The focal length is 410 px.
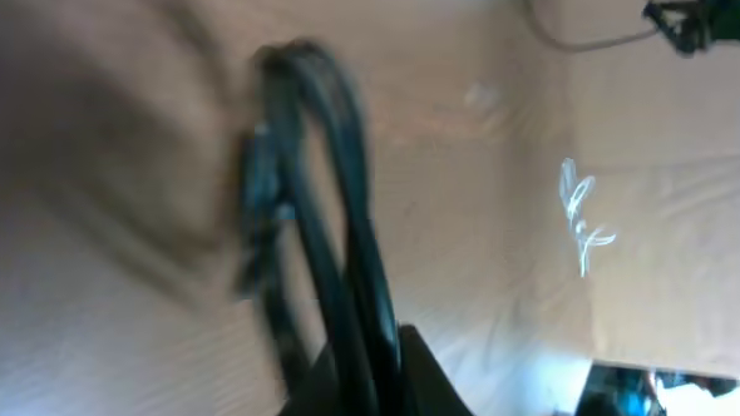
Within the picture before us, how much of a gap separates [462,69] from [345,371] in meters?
0.35

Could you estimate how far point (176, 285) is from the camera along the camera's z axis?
0.15 m

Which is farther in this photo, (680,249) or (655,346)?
(655,346)

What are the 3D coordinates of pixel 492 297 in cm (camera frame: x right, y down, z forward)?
(12.1, 8.9, 40.2)

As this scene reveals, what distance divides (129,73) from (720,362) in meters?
1.01

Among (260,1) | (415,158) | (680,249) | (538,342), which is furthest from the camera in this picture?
(680,249)

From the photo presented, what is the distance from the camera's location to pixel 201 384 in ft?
0.52

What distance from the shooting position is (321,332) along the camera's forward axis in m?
0.21

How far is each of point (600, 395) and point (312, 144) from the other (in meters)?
2.14

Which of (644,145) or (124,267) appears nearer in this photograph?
(124,267)

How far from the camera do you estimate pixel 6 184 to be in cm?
11.6

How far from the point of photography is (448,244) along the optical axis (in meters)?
0.33

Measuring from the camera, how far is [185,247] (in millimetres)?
156

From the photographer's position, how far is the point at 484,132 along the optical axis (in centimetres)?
41.5

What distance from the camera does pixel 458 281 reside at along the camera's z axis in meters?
0.34

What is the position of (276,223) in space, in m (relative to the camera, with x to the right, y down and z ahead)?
(-0.043, 0.007, 0.190)

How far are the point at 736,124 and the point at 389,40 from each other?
73.0 centimetres

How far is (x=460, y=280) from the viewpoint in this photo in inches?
13.64

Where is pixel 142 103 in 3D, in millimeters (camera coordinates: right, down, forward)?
(-82, -38, 147)

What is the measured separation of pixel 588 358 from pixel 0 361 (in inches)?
35.55

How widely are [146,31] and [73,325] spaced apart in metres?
0.10

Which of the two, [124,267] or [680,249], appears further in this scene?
[680,249]

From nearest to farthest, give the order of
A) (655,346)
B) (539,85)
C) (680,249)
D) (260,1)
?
(260,1) < (539,85) < (680,249) < (655,346)
